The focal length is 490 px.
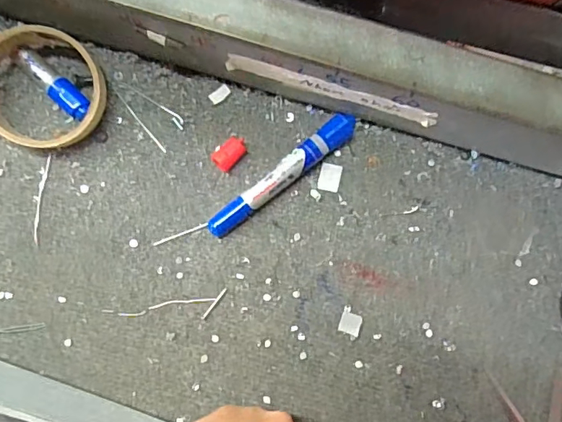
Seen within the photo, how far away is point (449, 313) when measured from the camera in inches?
15.23

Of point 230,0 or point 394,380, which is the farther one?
point 394,380

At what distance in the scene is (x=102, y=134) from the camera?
383mm

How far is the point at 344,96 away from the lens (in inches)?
14.03

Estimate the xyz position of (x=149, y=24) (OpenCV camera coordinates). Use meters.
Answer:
(-0.089, -0.126, 0.331)

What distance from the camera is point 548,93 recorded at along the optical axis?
0.321m

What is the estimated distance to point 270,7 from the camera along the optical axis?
12.53 inches

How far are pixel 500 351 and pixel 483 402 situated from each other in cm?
4.1

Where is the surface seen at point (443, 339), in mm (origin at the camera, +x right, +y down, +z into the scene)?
(127, 100, 382)

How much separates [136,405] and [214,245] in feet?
0.428

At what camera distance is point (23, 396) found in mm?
320

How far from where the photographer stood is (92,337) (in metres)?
0.367

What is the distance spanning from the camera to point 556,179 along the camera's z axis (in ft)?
1.303

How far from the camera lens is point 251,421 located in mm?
321

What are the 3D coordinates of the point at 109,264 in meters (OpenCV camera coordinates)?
(-0.131, 0.040, 0.374)

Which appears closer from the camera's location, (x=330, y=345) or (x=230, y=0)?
(x=230, y=0)

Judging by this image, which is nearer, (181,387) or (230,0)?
(230,0)

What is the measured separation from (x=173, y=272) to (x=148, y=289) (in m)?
0.022

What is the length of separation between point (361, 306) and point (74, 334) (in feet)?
0.716

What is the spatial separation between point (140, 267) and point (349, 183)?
0.176m

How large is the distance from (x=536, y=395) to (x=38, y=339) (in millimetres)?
380
